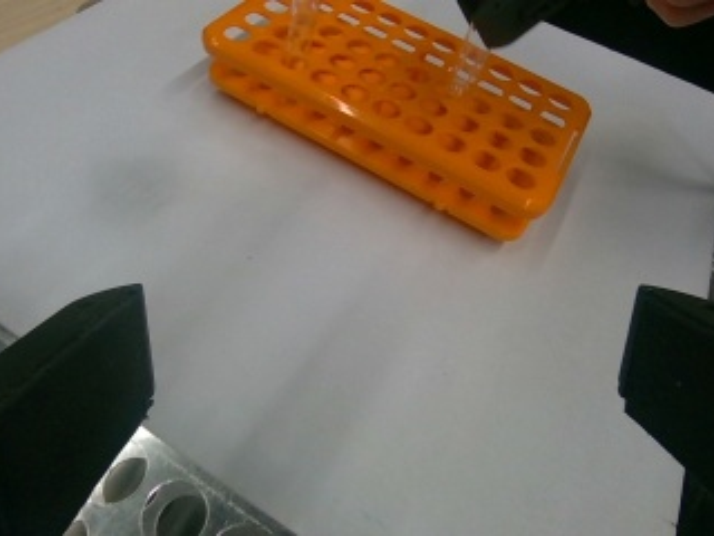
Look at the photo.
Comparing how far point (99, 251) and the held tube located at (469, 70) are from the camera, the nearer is point (99, 251).
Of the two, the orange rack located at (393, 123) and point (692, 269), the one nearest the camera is the orange rack located at (393, 123).
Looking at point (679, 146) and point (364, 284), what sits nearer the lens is point (364, 284).
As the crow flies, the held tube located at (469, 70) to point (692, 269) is 8.0 in.
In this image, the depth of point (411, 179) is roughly 12.0 in.
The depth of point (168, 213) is 11.1 in.
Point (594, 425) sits 10.2 in from the camera.
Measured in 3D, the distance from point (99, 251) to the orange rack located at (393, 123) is 7.2 in.
